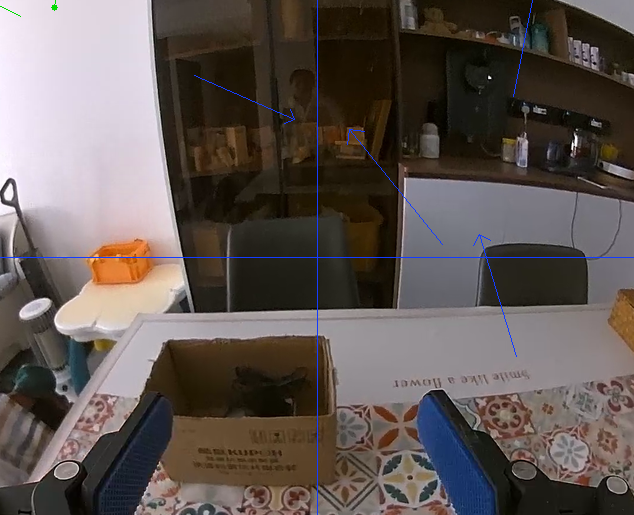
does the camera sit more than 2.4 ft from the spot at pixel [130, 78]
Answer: yep
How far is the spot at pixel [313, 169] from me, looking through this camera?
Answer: Somewhere near 4.4 ft.
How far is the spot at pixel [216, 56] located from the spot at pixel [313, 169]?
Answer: They're about 1.8 ft apart.
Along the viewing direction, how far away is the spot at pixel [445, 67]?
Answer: It's 4.4 ft away.
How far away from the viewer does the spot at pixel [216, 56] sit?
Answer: Depth: 3.7 ft.
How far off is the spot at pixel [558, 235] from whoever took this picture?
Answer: I'd estimate 3.8 ft.
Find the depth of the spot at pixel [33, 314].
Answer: I'd estimate 4.2 ft.
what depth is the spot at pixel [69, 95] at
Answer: The depth is 4.7 ft.
